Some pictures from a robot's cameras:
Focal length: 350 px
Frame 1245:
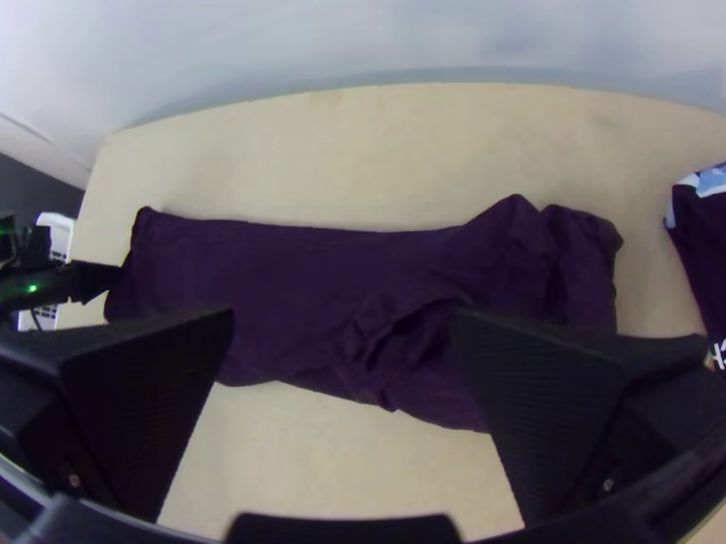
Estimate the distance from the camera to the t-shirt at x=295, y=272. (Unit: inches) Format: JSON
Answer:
{"value_in": 13}
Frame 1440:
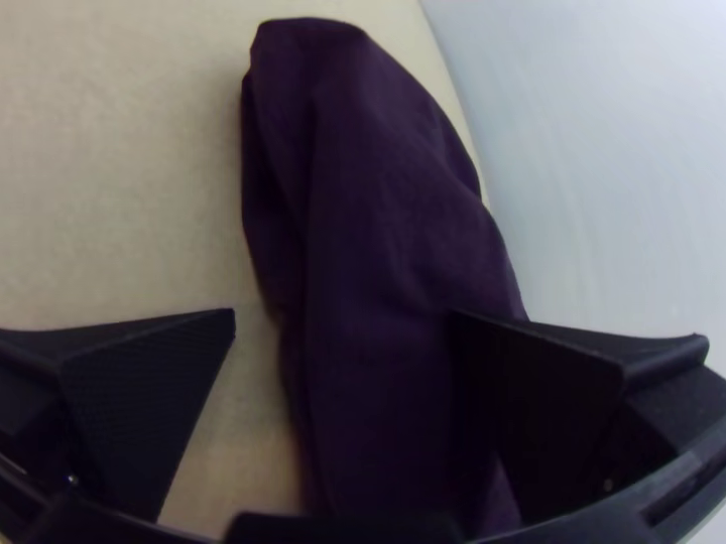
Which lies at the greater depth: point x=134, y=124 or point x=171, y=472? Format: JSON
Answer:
{"value": "point x=134, y=124"}
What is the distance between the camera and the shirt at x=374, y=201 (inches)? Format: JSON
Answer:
{"value_in": 4}
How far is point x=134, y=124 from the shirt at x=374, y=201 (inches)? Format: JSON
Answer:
{"value_in": 4}
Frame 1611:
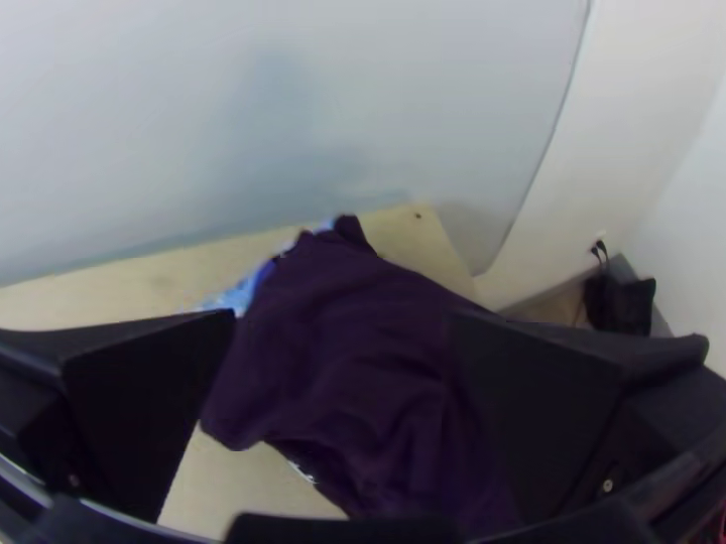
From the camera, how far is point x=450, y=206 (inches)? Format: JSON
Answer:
{"value_in": 22}
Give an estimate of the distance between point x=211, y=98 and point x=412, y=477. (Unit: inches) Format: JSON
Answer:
{"value_in": 14}
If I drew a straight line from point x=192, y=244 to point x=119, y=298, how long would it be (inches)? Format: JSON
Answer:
{"value_in": 5}
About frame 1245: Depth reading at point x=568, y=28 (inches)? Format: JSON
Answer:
{"value_in": 9}
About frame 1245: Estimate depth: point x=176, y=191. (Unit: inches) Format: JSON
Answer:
{"value_in": 17}
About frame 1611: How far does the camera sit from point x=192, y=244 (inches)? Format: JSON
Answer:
{"value_in": 17}
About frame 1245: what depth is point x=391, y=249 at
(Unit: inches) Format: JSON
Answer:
{"value_in": 12}
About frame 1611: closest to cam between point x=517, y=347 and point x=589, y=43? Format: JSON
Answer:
{"value": "point x=517, y=347"}
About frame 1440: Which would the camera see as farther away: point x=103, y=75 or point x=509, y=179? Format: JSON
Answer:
{"value": "point x=509, y=179"}
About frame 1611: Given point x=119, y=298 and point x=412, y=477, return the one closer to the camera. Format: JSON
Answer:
{"value": "point x=412, y=477"}
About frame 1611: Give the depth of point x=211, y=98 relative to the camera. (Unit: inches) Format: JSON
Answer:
{"value_in": 11}
